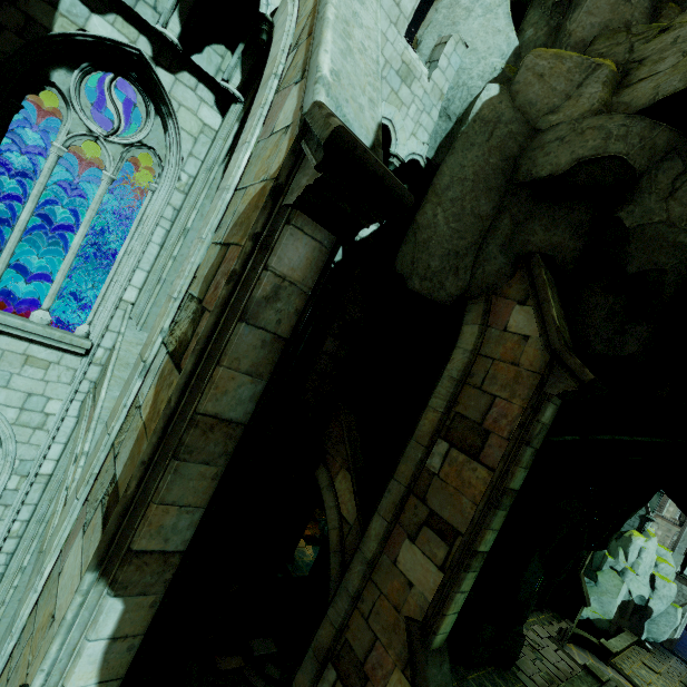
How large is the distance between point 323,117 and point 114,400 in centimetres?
569

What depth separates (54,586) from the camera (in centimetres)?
386

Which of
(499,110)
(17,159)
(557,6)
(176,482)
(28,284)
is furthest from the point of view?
(28,284)

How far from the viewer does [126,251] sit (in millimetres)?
7311

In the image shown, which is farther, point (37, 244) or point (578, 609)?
point (578, 609)

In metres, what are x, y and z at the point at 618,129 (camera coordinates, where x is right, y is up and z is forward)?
(4.95, 3.85, 6.47)

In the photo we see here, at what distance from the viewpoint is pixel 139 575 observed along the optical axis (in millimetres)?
3019

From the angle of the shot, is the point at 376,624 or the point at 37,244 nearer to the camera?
the point at 376,624

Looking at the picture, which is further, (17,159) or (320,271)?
(17,159)

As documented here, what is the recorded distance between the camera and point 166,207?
283 inches

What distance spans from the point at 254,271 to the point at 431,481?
6.21 m

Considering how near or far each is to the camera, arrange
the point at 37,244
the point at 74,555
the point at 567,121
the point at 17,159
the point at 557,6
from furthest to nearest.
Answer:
the point at 37,244 → the point at 557,6 → the point at 567,121 → the point at 17,159 → the point at 74,555

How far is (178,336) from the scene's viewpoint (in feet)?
12.3

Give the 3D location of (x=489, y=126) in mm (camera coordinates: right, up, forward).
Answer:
(3193, 4750, 7840)

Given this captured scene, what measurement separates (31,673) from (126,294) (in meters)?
5.84

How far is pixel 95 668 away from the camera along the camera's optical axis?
302 centimetres

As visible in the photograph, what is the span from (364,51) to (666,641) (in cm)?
4808

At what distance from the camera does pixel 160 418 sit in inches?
117

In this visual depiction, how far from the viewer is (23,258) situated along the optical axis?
989cm

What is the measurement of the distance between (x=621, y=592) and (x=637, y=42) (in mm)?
37833

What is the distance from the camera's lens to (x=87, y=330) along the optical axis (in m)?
7.25

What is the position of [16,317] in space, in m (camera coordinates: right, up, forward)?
(-5.95, 0.46, 6.41)
